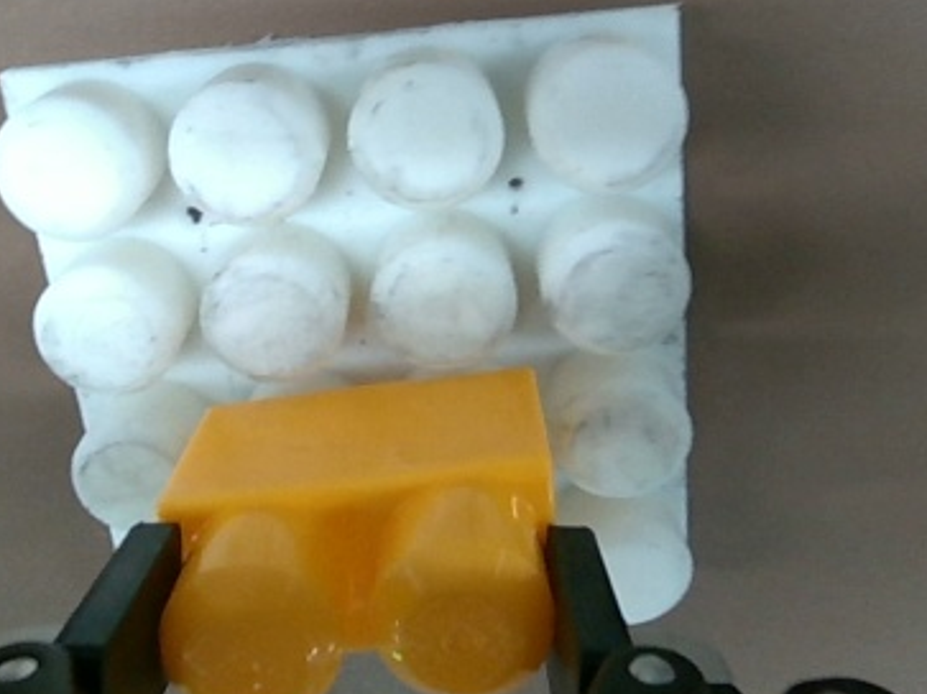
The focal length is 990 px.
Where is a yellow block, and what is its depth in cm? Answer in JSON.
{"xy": [356, 516], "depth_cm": 15.2}
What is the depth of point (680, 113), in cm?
17.7
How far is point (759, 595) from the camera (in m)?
0.232
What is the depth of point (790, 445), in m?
0.219
